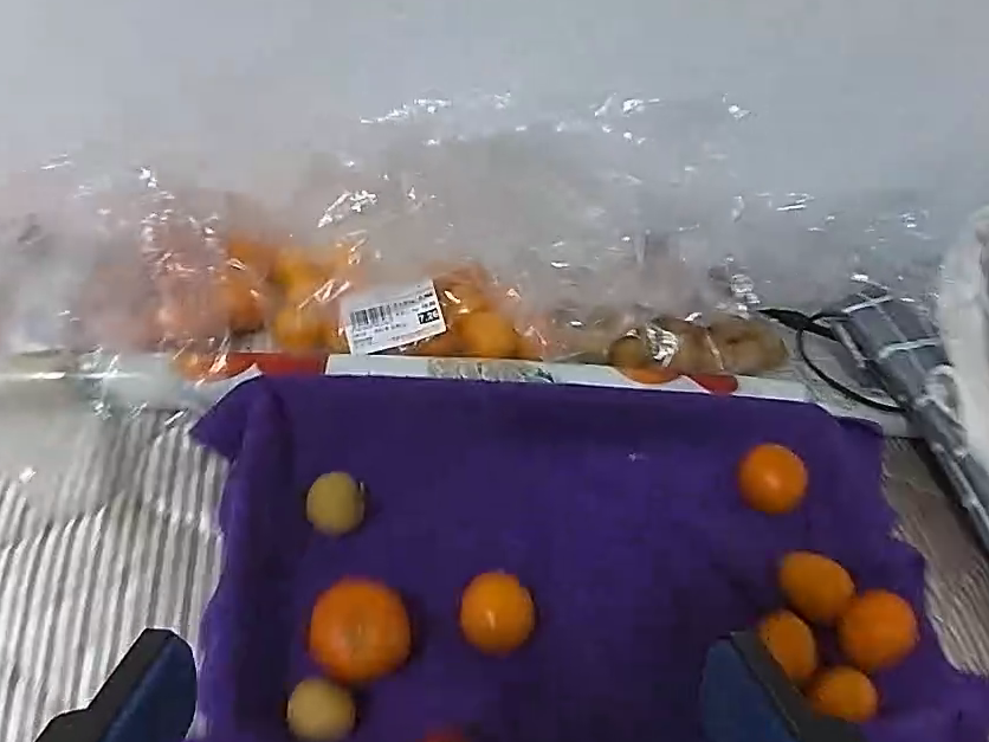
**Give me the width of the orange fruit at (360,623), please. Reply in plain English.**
It measures about 4 cm.

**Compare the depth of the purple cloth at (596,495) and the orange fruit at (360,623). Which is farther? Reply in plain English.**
The purple cloth sits farther back.

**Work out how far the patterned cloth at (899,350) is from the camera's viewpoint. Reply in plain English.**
Approximately 42 cm.

